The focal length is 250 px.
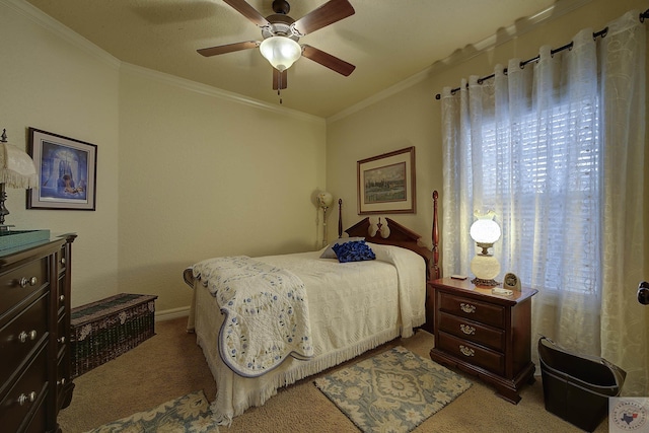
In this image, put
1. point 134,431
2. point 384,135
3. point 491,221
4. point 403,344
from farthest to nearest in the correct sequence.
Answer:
point 384,135, point 403,344, point 491,221, point 134,431

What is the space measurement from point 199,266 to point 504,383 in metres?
2.45

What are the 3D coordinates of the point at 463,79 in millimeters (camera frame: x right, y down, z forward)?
(1293, -1270, 2332)

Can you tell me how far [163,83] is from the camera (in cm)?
286

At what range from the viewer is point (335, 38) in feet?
7.32

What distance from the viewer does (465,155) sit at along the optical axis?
2.29 metres

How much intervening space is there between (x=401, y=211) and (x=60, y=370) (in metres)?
3.09

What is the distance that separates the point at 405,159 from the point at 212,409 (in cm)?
286

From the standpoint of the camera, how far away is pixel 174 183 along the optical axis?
9.59 feet

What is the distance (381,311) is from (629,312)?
4.97 feet

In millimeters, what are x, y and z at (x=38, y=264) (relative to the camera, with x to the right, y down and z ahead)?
(-1207, 201, 1060)

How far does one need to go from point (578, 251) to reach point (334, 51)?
255cm

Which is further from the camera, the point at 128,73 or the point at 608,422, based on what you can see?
the point at 128,73

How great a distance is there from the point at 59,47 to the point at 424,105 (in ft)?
11.2

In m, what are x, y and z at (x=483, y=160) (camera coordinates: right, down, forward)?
(1.40, -0.49, 2.21)

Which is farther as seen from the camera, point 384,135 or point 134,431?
point 384,135

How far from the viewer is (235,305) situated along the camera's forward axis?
1430mm

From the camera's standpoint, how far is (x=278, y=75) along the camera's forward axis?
7.04 feet

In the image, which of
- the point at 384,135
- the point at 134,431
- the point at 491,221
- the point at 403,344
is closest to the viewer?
the point at 134,431

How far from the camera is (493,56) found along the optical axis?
2.27 meters

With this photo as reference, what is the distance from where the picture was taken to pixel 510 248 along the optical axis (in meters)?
2.03

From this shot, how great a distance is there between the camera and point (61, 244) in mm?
1287

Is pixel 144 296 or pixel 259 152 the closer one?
pixel 144 296
